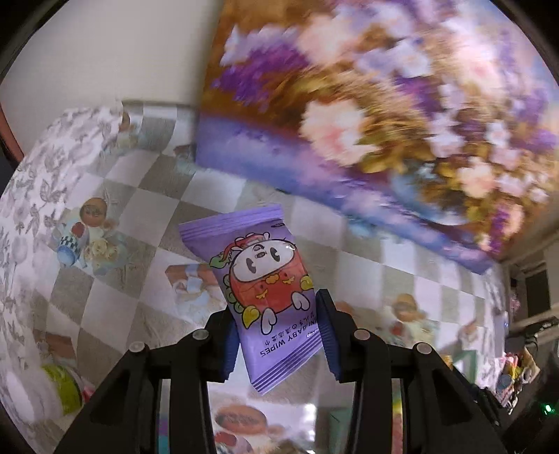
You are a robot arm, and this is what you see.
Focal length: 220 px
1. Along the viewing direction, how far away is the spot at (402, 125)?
17cm.
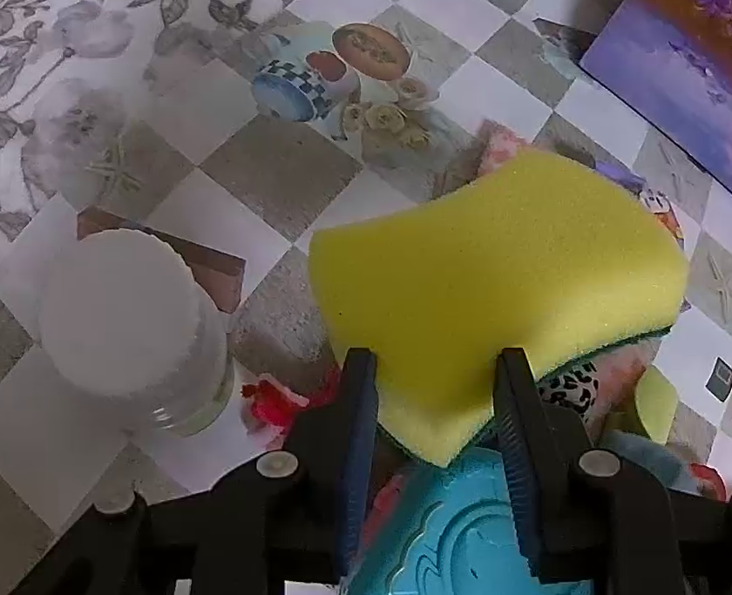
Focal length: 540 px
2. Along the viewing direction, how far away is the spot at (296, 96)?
29cm.
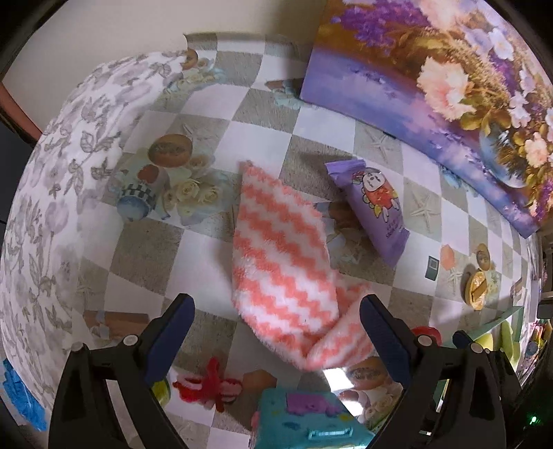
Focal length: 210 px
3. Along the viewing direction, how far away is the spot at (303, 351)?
13cm.
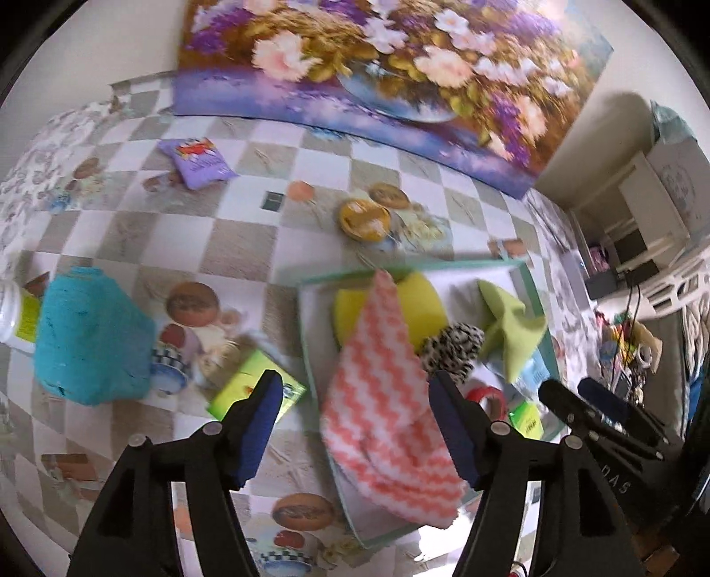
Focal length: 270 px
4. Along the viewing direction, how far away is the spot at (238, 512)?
16cm.
